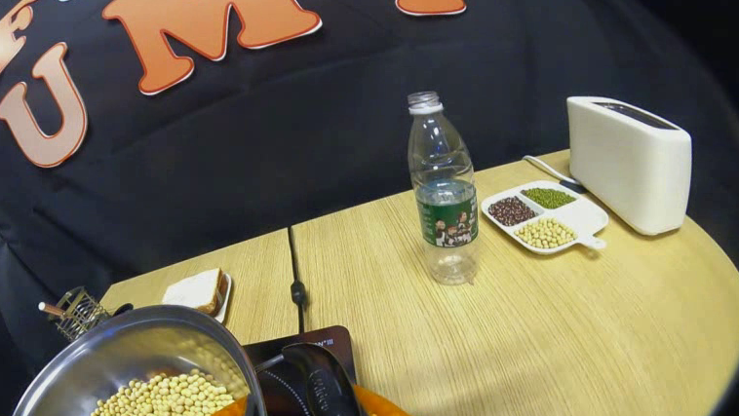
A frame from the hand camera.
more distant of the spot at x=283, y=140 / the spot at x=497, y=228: spot at x=283, y=140
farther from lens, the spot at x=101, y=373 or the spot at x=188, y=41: spot at x=188, y=41
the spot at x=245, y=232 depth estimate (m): 0.580
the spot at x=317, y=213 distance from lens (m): 0.612
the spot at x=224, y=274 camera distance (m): 0.430
